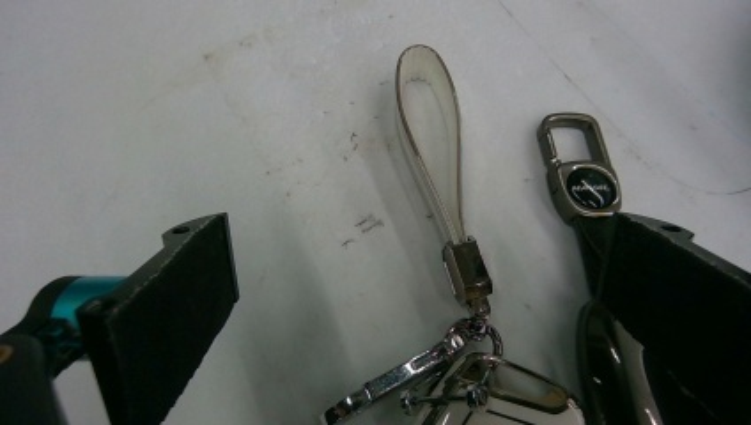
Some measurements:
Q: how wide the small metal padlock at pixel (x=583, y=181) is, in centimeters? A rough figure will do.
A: 2 cm
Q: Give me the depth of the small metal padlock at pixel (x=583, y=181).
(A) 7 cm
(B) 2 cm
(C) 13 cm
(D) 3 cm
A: (C)
